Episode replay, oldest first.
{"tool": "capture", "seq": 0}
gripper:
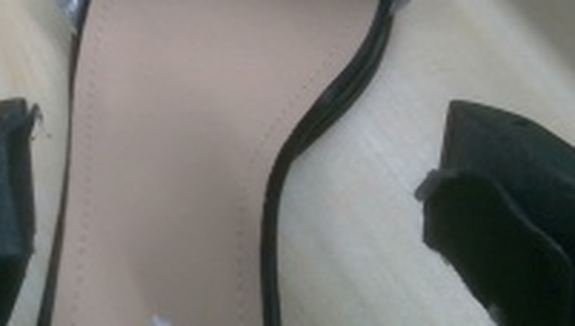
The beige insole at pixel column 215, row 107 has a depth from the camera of 6.8 in.
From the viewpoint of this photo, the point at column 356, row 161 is 7.2 in away.
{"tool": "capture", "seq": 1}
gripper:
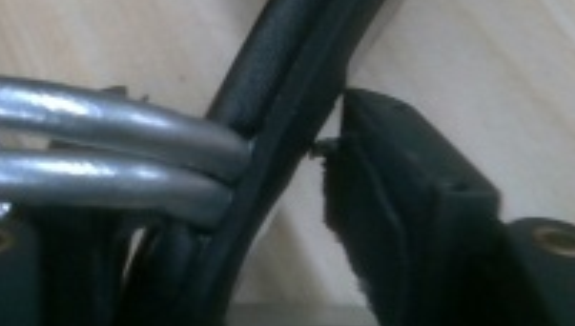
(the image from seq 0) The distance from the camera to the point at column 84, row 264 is 6.3 in.
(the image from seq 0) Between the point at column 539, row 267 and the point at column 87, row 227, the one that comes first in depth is the point at column 539, row 267.
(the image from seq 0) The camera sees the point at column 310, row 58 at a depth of 7.0 in.
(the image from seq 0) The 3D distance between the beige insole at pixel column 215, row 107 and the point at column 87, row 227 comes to 1.9 in.
